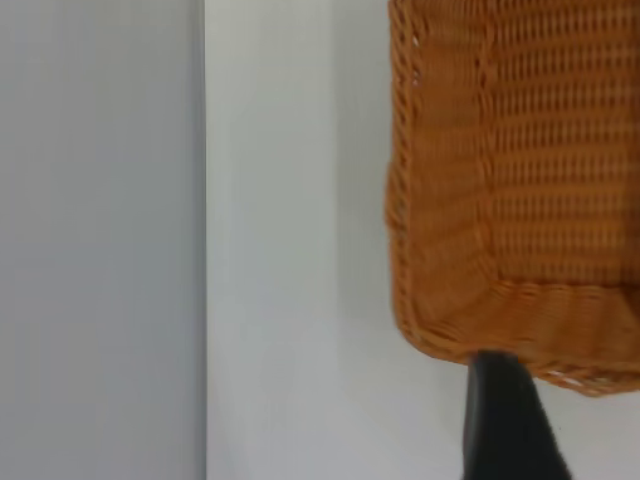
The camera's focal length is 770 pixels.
camera range to the spot at (512, 387) (inches): 4.4
viewer distance to the spot at (563, 401) (inches): 19.9
farther from viewpoint the spot at (343, 97) vs the spot at (480, 391): spot at (343, 97)
the spot at (369, 21) distance from viewpoint (inches): 22.1
